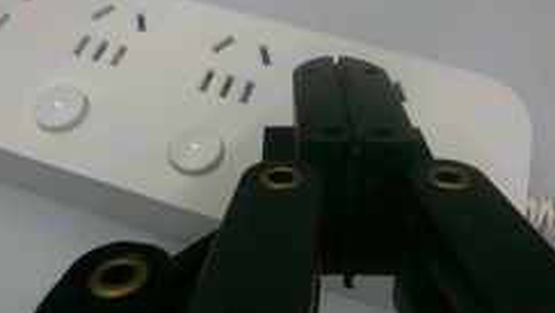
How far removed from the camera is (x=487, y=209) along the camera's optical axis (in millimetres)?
69

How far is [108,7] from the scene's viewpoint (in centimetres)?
16.2

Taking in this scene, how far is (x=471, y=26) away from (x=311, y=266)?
164 millimetres

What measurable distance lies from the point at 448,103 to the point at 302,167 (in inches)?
3.17

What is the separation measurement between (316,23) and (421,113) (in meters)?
0.07

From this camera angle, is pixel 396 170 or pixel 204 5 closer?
pixel 396 170

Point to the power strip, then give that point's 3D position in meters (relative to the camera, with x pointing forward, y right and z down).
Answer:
(163, 92), at (0.147, -0.034, -0.019)

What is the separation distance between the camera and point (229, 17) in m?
0.16

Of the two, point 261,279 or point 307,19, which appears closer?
point 261,279

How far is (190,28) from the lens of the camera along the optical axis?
0.16 m

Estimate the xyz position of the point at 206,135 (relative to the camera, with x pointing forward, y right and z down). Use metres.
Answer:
(0.139, -0.020, -0.006)

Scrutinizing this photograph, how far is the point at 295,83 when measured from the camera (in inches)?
3.97

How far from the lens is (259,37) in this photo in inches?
6.10

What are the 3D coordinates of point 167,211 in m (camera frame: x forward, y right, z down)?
(0.138, -0.030, 0.015)

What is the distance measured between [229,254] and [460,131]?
0.10 meters

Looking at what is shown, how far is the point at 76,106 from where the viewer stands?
0.473 feet

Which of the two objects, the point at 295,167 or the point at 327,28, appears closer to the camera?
the point at 295,167

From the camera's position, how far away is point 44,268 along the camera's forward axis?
0.16 m
